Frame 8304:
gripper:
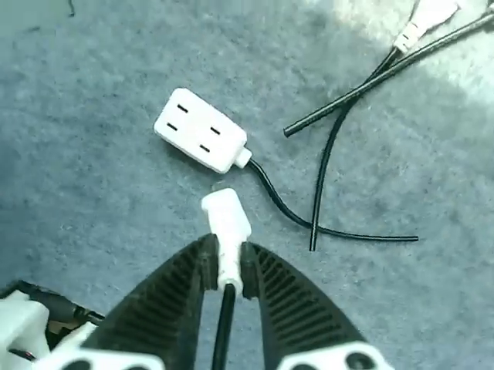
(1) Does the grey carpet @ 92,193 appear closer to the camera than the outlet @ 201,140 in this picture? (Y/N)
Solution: N
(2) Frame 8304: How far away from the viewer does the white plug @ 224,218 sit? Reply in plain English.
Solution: The depth of the white plug @ 224,218 is 14.0 centimeters.
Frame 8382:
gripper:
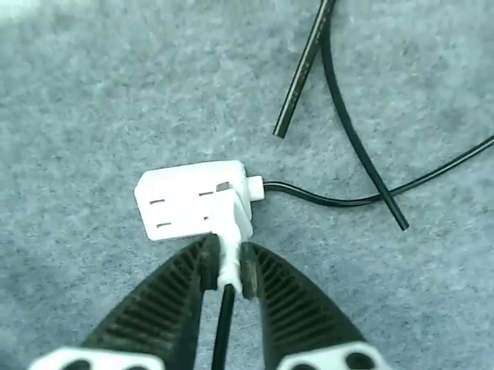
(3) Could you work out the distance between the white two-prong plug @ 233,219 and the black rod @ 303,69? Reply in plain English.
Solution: In the real scene, the white two-prong plug @ 233,219 and the black rod @ 303,69 are separated by 6.6 centimeters, point to point.
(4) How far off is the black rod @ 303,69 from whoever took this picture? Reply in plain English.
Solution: The distance from the camera to the black rod @ 303,69 is 13.9 centimeters.
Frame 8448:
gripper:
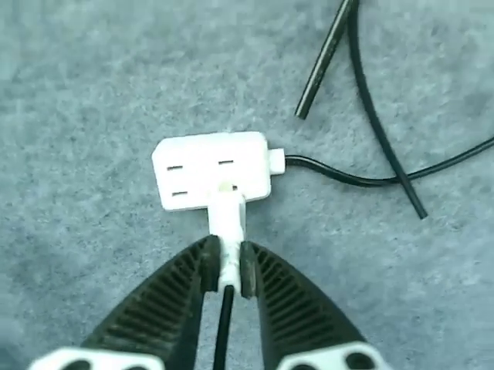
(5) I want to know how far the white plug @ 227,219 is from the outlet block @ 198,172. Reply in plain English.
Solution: The 3D distance between the white plug @ 227,219 and the outlet block @ 198,172 comes to 2.3 centimeters.
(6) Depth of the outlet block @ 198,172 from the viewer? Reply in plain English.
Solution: The camera's distance to the outlet block @ 198,172 comes out to 14.2 centimeters.
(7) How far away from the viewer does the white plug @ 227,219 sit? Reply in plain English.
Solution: The scene depth at the white plug @ 227,219 is 13.9 centimeters.
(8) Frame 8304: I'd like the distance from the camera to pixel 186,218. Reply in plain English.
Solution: Measured from the camera, pixel 186,218 is 23.4 centimeters away.
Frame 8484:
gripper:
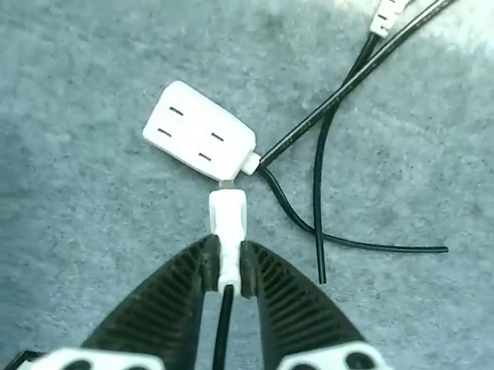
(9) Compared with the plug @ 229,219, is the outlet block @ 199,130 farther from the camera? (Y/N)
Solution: Y
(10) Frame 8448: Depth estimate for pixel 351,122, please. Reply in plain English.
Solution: The camera is separated from pixel 351,122 by 15.7 centimeters.
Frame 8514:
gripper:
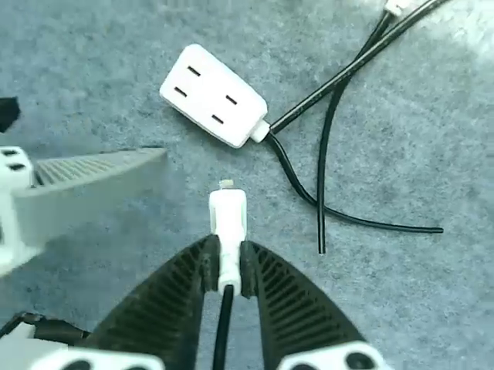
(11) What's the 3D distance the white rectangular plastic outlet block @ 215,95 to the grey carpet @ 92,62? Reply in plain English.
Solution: The estimated distance from the grey carpet @ 92,62 to the white rectangular plastic outlet block @ 215,95 is 6.9 centimeters.
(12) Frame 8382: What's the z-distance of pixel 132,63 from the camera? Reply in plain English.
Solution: The z-distance from the camera to pixel 132,63 is 14.5 centimeters.
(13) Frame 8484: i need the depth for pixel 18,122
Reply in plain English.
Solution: Pixel 18,122 appears at a camera distance of 18.2 centimeters.
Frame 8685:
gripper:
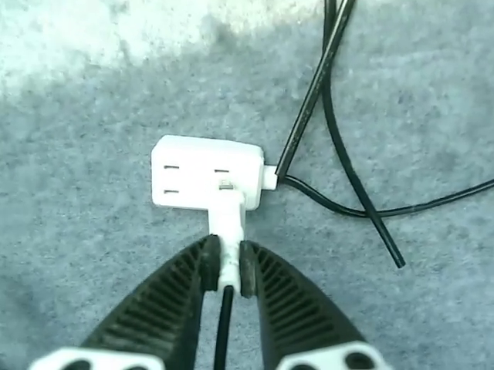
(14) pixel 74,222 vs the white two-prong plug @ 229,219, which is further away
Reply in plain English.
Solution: Between pixel 74,222 and the white two-prong plug @ 229,219, the more distant from the lens is pixel 74,222.
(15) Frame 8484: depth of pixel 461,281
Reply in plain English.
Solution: The picture puts pixel 461,281 at a depth of 21.3 centimeters.
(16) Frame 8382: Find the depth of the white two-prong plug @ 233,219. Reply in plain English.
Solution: The depth of the white two-prong plug @ 233,219 is 13.8 centimeters.
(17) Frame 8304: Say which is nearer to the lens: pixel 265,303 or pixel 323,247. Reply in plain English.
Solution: Measured from the camera, the closer of pixel 265,303 and pixel 323,247 is pixel 265,303.
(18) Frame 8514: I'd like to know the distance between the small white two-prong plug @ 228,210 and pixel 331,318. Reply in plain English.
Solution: Measured in 3D, the distance from the small white two-prong plug @ 228,210 to pixel 331,318 is 6.6 centimeters.
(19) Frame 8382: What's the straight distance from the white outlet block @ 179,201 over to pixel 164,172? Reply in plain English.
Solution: A straight line from the white outlet block @ 179,201 to pixel 164,172 would be 1.7 centimeters long.
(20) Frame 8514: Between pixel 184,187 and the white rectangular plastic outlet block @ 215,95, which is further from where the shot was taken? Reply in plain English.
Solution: Ranking the white rectangular plastic outlet block @ 215,95 and pixel 184,187 by depth, the farther comes out as pixel 184,187.
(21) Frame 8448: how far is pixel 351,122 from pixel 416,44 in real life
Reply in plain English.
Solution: The distance of pixel 416,44 from pixel 351,122 is about 3.9 centimeters.
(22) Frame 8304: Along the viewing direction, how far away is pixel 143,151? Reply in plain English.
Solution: The scene depth at pixel 143,151 is 22.4 centimeters.
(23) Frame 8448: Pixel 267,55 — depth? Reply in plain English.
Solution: By my estimate, pixel 267,55 is 14.5 centimeters from the camera.
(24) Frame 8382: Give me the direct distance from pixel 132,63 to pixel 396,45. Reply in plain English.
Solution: The actual distance between pixel 132,63 and pixel 396,45 is close to 10.9 centimeters.
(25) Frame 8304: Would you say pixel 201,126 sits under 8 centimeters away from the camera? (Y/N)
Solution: N
